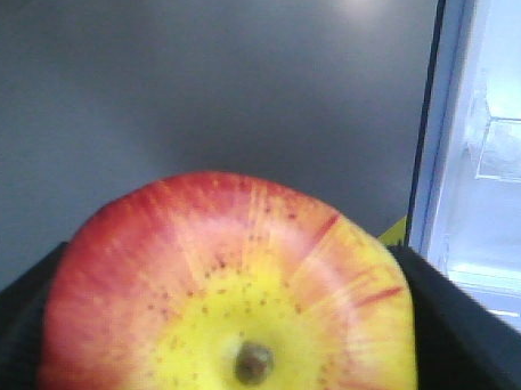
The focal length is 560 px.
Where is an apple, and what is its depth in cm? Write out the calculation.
Location: (220, 305)
Edge pixels: (47, 303), (410, 303)
Size in the image = 410 - 47 = 363 px
Actual size ~ 5.8 cm
Depth = focal length * actual size / size in the image = 560 * 5.8 / 363 = 8.9 cm
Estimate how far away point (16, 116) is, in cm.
193.6
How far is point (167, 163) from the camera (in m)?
1.68
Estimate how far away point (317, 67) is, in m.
1.95
